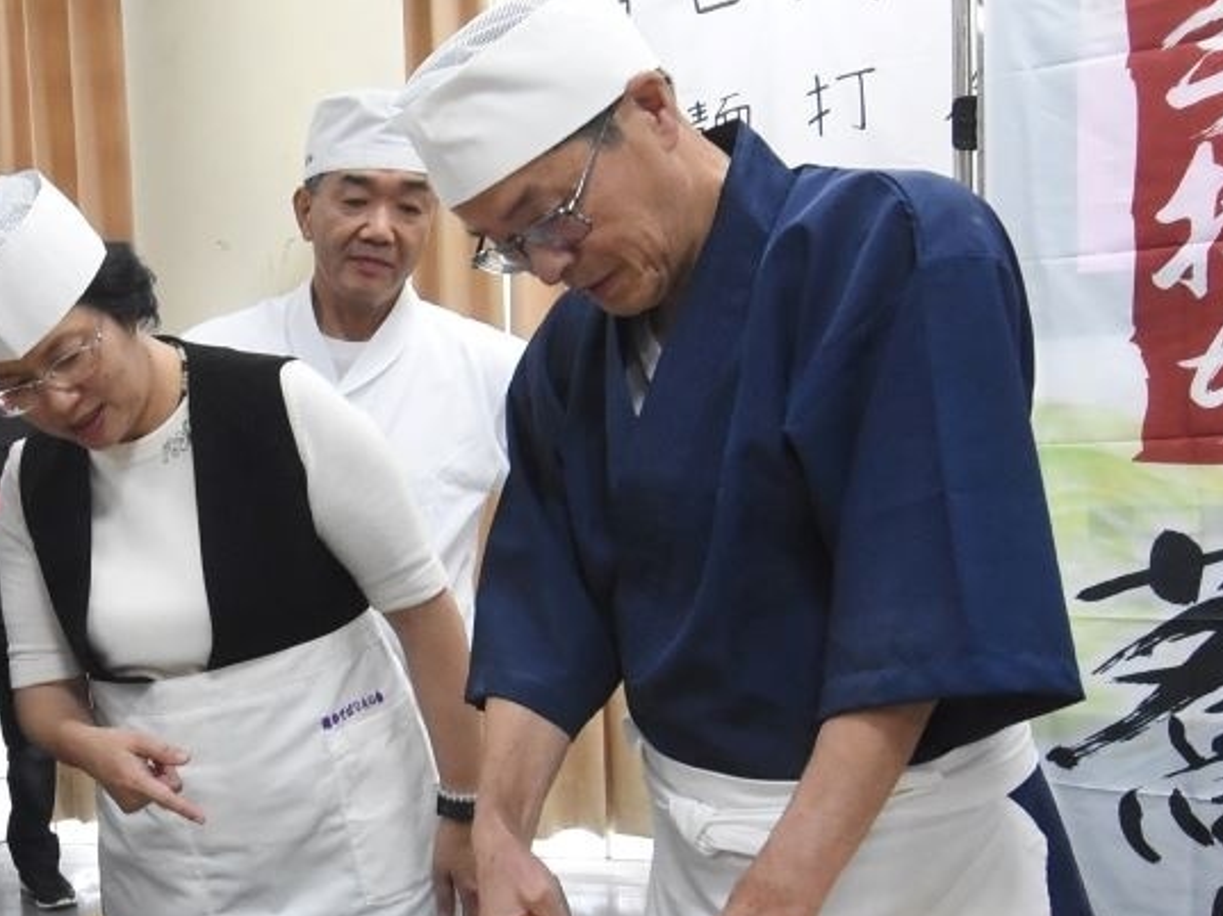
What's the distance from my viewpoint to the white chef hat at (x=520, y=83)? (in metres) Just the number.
1.57
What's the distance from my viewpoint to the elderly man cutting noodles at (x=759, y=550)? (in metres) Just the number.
1.61
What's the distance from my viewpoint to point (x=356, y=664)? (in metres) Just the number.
2.12
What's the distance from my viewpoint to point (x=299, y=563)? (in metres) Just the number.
2.05
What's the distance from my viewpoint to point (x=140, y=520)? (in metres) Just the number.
2.06
